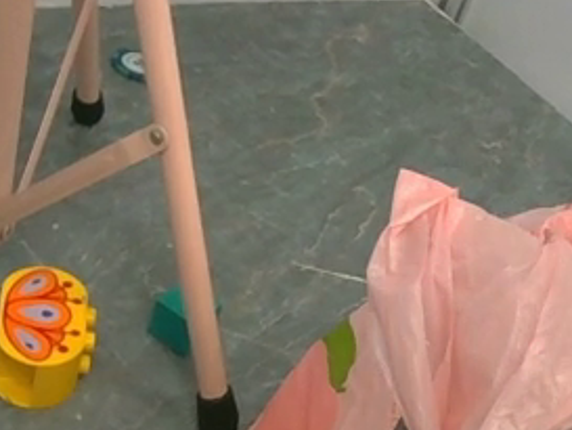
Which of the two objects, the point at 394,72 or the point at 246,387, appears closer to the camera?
the point at 246,387

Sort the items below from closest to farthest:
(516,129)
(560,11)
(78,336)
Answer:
(78,336)
(516,129)
(560,11)

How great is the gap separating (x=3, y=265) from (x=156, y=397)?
112 millimetres

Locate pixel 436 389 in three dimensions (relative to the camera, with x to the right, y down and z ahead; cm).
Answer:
(1.7, 2.0, 10.0)

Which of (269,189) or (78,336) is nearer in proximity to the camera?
(78,336)

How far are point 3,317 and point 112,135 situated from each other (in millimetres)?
211

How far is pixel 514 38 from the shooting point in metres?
0.94

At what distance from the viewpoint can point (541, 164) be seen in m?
0.78

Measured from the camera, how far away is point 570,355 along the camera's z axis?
10.0 centimetres

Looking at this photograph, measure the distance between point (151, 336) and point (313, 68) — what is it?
34.5 centimetres

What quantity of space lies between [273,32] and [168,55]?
43.2cm

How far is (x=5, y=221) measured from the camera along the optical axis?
1.523 feet

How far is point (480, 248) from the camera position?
0.349ft

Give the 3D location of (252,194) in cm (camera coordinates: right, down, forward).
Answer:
(-2.0, -1.3, 62.1)

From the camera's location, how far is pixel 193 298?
1.383 feet

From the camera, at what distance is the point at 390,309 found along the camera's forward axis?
106 millimetres

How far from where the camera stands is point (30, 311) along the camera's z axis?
17.65 inches

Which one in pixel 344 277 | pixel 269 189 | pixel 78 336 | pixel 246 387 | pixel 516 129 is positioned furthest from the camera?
pixel 516 129

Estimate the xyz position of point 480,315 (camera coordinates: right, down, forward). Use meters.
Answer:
(0.022, 0.011, 0.102)

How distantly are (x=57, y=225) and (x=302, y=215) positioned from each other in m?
0.16

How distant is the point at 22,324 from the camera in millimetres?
441

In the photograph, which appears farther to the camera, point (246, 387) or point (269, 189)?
point (269, 189)

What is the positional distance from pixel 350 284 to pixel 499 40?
478mm
